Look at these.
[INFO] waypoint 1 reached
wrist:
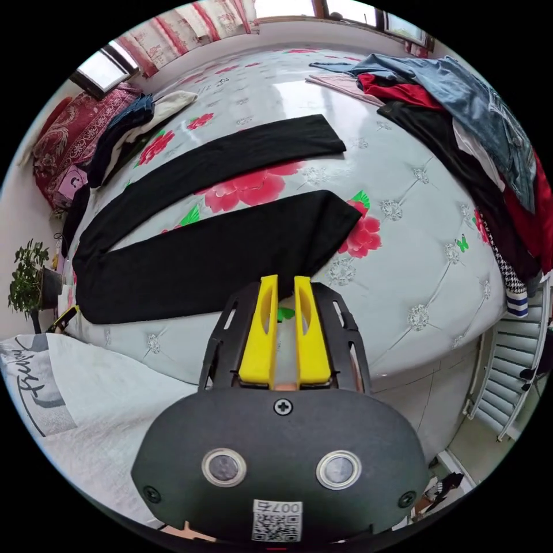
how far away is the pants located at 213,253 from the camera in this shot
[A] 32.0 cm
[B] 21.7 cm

B

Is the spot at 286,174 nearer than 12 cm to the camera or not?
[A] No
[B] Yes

A

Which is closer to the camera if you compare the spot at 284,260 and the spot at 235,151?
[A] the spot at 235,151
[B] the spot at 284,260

B

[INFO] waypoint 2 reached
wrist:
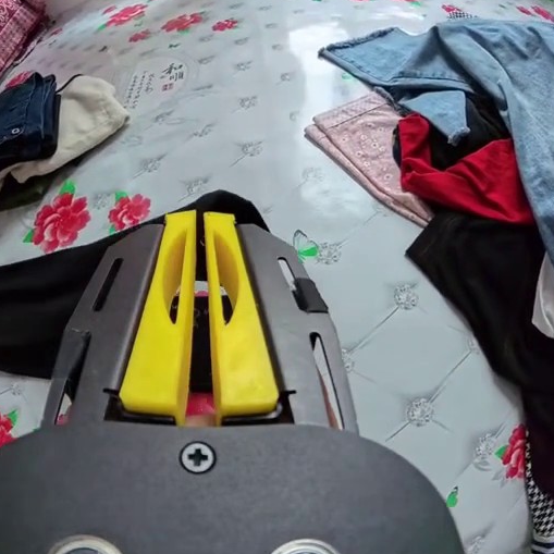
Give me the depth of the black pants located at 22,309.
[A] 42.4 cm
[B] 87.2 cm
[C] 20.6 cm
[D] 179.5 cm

A

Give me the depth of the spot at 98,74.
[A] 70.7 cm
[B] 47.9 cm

A

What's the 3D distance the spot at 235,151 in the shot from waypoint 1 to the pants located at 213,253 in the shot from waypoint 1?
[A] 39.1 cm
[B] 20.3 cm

B

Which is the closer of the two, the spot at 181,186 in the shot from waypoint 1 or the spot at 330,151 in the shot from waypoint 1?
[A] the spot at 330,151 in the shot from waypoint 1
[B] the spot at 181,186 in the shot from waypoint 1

A

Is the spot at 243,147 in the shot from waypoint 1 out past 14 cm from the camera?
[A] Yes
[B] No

A

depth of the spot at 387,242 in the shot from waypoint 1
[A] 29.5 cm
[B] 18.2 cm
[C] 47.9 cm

B

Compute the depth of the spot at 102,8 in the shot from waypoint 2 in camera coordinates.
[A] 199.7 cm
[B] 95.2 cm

B

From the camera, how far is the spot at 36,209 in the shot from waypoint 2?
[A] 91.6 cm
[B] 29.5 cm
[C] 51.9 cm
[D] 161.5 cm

C

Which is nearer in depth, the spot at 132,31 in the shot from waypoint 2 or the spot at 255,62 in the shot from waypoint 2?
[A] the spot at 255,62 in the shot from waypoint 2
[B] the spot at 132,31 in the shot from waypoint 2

A

